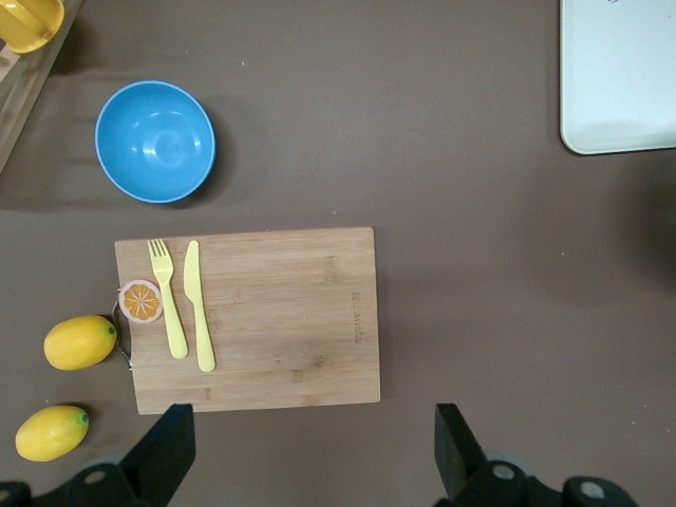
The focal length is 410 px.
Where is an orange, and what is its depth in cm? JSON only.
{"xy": [139, 300], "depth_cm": 52.4}
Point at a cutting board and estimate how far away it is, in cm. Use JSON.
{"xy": [292, 301], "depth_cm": 53.1}
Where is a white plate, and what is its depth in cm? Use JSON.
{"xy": [618, 42], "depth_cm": 50.4}
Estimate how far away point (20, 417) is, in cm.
56.2
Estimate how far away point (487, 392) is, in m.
0.567
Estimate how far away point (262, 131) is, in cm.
51.4
